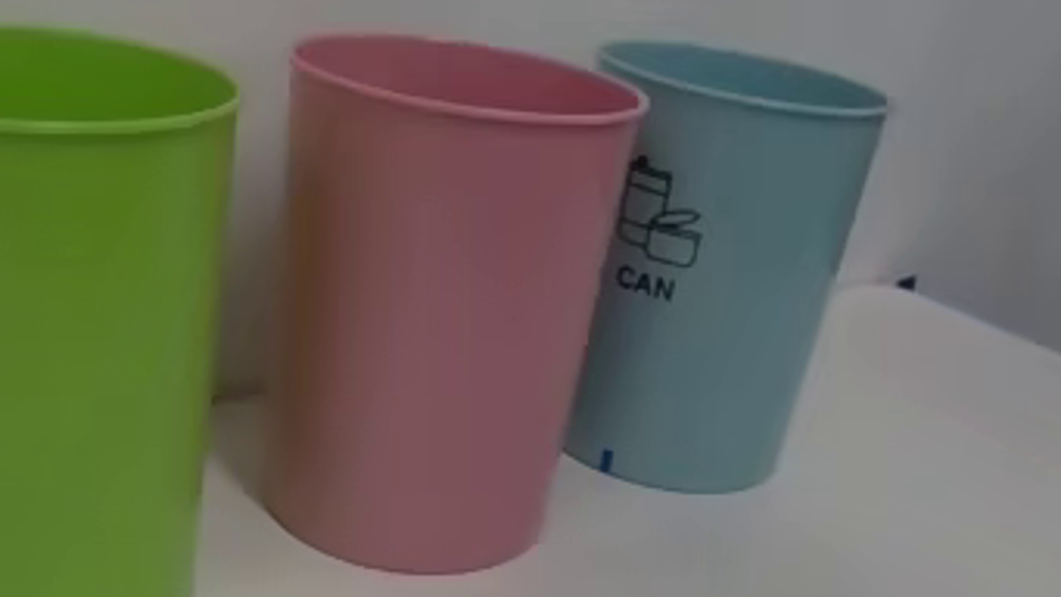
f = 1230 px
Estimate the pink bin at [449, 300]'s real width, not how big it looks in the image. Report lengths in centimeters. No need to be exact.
14cm.
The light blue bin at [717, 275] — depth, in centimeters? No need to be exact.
60cm.
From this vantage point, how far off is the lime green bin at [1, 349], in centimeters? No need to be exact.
40cm.
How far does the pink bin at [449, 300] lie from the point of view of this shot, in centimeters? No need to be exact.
49cm.
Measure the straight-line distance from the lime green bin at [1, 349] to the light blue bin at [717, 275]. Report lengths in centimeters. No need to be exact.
35cm.
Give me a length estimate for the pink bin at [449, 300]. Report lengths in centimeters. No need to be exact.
26cm.
